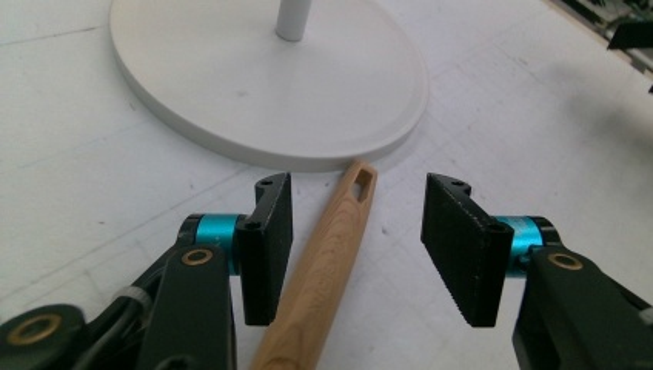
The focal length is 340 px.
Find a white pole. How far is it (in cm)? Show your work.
Pixel: (291, 19)
Opposite edges: (279, 16), (305, 22)
Size in the image = sqrt((305 - 279)^2 + (22 - 16)^2) = 27 px
Physical size: about 1.6 cm
Distance = focal length * physical size / size in the image = 340 * 1.6 / 27 = 20.1 cm
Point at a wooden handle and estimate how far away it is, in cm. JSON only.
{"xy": [291, 346], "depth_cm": 12.1}
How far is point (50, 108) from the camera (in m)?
0.158
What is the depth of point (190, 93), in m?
0.174
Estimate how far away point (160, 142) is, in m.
0.166
